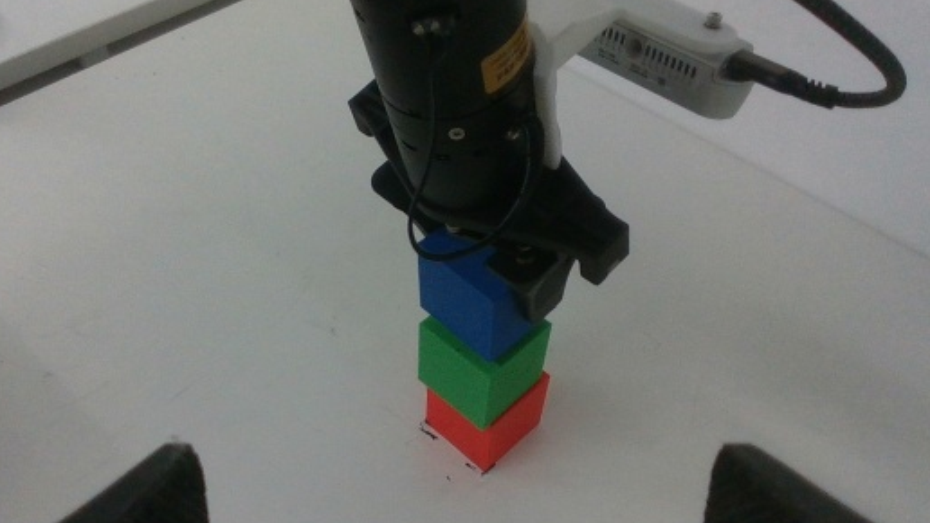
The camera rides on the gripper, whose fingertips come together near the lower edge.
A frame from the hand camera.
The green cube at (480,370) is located 29.0 centimeters from the end effector's fingertips.
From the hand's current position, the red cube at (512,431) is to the right.
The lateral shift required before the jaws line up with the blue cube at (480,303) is 2.4 centimeters to the right.
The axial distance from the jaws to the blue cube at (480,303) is 24.2 centimeters.
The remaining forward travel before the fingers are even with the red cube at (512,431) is 31.5 centimeters.
